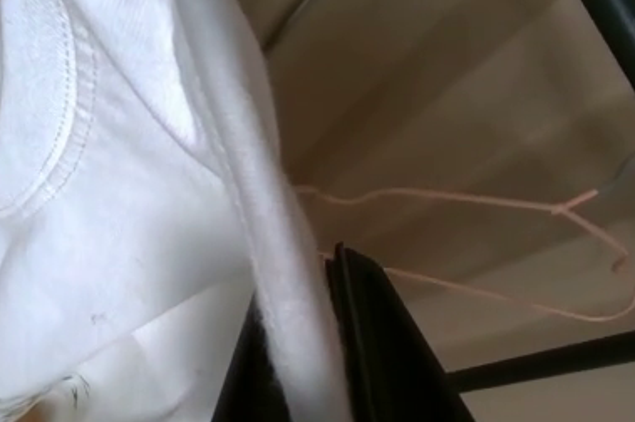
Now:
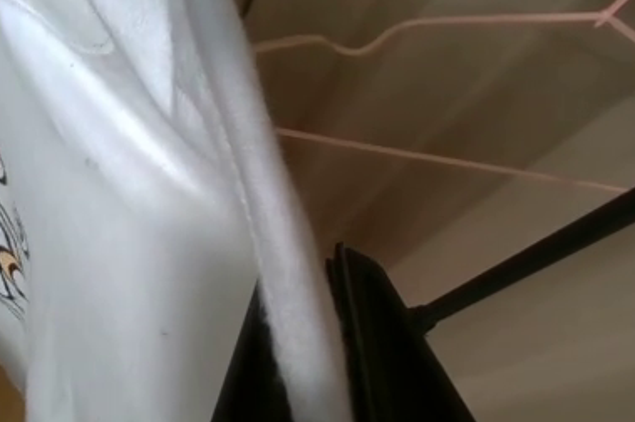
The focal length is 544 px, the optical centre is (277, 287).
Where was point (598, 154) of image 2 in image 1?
[548, 279]
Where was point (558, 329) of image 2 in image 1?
[490, 417]
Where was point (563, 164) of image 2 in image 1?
[517, 280]
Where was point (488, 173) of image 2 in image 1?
[451, 269]
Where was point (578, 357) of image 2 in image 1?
out of view
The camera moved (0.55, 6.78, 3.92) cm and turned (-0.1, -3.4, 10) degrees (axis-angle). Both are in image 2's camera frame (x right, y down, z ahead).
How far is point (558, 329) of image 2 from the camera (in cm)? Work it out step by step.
Match in image 1: (490, 417)
Lens distortion: small
With the camera's turn undone = (490, 417) rotated by (0.1, 3.4, -10) degrees = (548, 377)
Disparity in y = 377 - 329 = 48 px
Pixels from centre = 377 - 287 = 90 px
Depth = (focal length * move down - pixels from centre * move ahead) / disparity = (544 * 6.78 - 90 * 3.92) / 48 = (3688.32 - 352.8) / 48 = 3335.52 / 48 = 69.5 cm
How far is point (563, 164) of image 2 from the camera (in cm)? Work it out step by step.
Match in image 1: (517, 280)
Lens distortion: small
With the camera's turn undone = (517, 280) rotated by (0.1, 3.4, -10) degrees = (551, 233)
Disparity in y = 233 - 164 = 69 px
Pixels from centre = 233 - 287 = -54 px
Depth = (focal length * move down - pixels from centre * move ahead) / disparity = (544 * 6.78 - (-54) * 3.92) / 69 = (3688.32 - (-211.68)) / 69 = 3900 / 69 = 56.5 cm
